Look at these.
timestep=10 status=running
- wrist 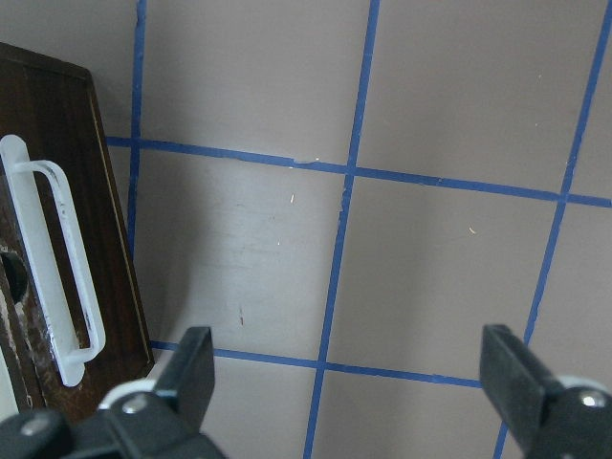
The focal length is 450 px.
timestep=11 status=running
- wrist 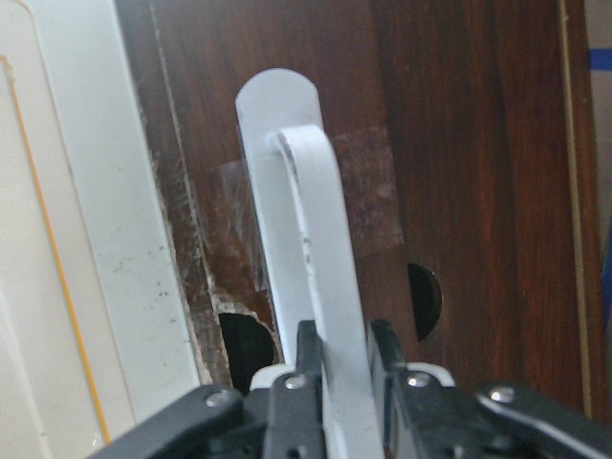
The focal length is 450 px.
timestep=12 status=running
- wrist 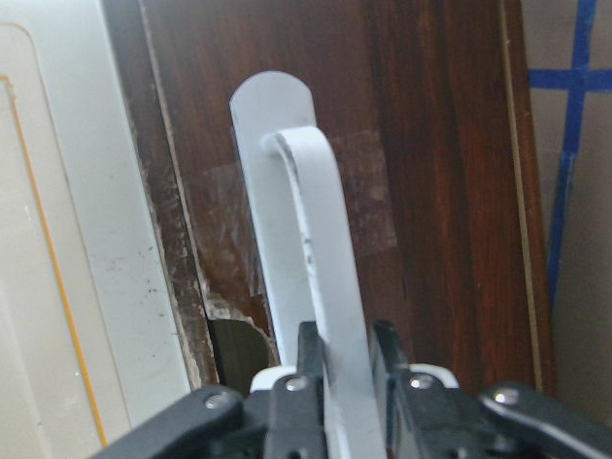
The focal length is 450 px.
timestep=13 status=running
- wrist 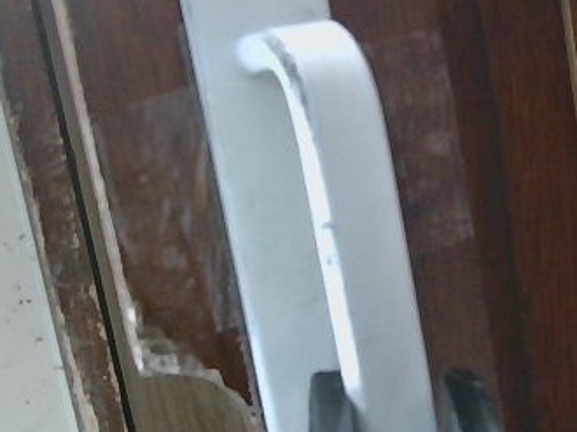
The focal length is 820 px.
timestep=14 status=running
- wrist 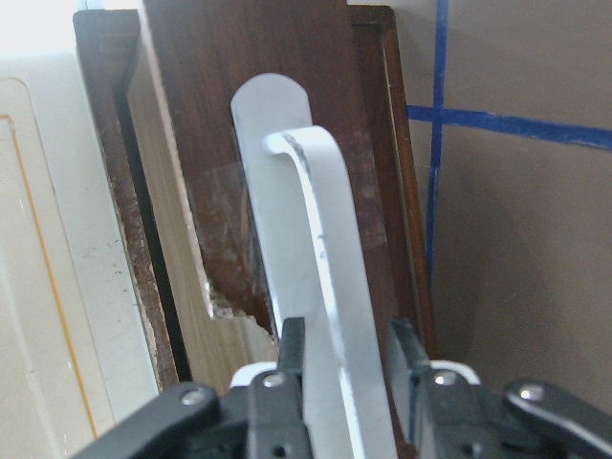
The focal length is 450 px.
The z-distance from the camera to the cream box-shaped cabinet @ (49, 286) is 0.246 metres.
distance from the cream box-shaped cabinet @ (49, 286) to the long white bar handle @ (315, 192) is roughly 0.188 metres
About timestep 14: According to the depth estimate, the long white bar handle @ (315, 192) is 0.135 metres from the camera.
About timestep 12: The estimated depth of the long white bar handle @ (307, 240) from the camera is 0.138 metres.
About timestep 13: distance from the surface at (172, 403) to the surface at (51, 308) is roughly 0.047 metres
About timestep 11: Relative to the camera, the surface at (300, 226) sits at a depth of 0.141 metres.
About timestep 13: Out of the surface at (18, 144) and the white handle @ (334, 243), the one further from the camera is the surface at (18, 144).
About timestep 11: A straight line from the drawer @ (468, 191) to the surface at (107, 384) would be 0.176 metres long.
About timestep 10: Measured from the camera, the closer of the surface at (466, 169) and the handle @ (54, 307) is the handle @ (54, 307).
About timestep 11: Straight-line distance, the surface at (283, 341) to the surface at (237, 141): 0.079 metres.
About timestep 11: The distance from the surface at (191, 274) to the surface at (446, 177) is 0.119 metres.
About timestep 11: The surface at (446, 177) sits 0.204 metres from the camera.
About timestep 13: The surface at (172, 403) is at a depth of 0.257 metres.
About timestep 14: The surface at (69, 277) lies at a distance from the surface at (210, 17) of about 0.171 metres.
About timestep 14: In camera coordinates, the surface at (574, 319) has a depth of 0.242 metres.
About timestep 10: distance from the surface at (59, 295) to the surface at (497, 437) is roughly 0.521 metres
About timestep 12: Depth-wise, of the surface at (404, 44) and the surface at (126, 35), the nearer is the surface at (126, 35).
